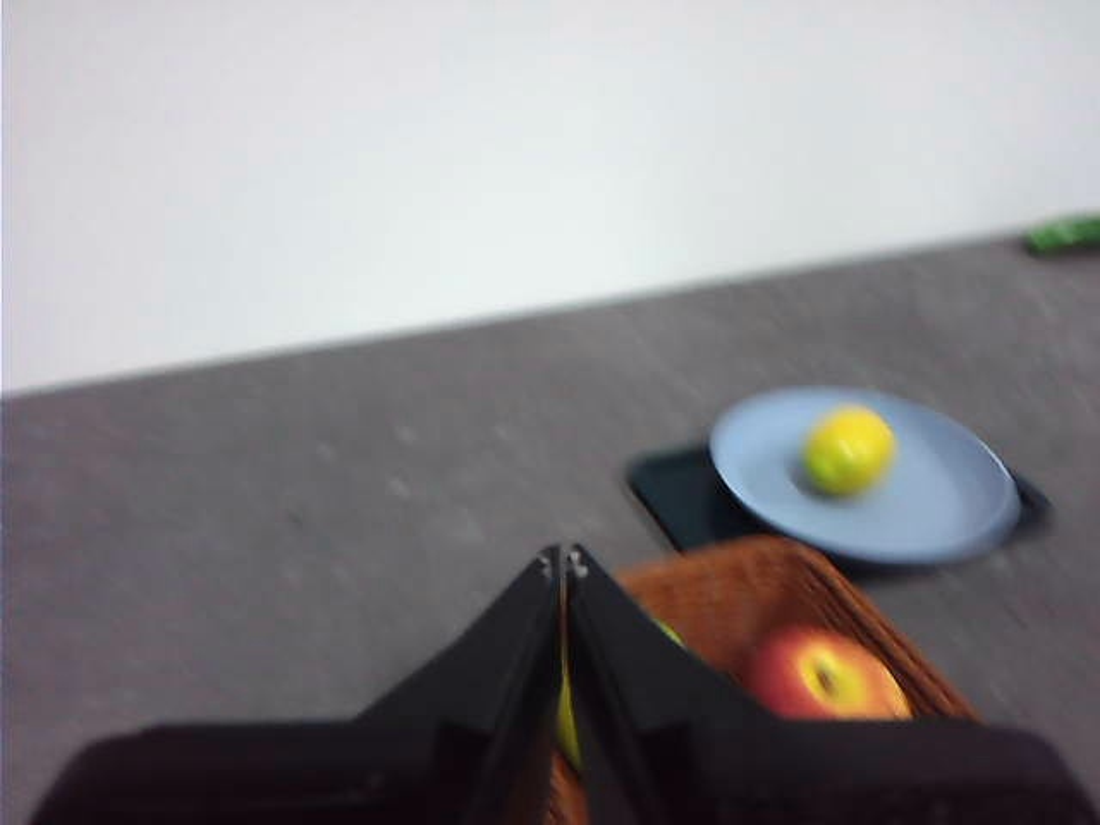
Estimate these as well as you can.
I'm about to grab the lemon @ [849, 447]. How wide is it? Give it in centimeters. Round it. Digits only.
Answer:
6
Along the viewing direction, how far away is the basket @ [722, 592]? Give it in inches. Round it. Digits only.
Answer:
17
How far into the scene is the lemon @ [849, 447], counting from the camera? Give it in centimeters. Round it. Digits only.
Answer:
54
